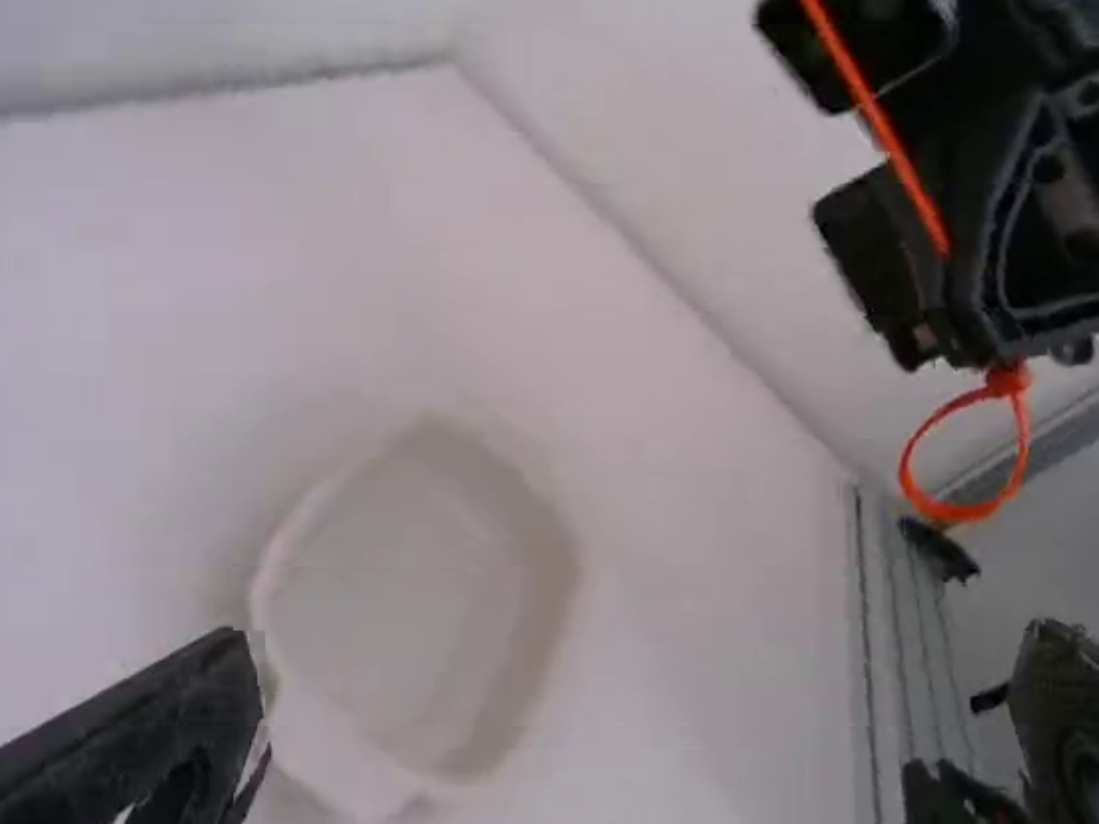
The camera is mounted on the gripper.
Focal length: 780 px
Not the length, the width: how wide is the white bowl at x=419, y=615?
0.142 m
